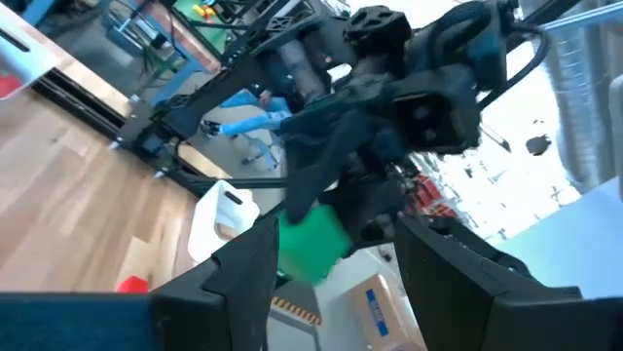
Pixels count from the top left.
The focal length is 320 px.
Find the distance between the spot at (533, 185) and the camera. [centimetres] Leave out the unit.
400.0

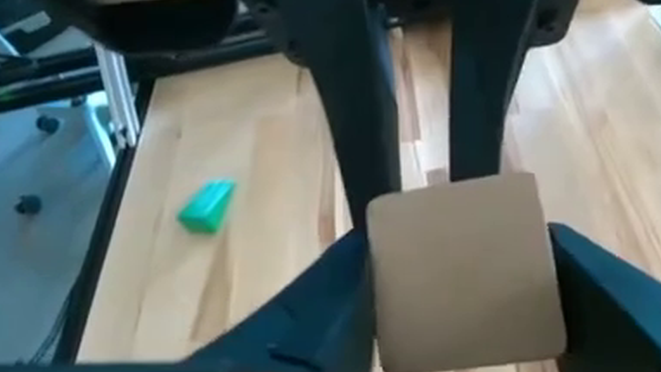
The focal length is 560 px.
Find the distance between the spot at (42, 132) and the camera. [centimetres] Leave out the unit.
216.3

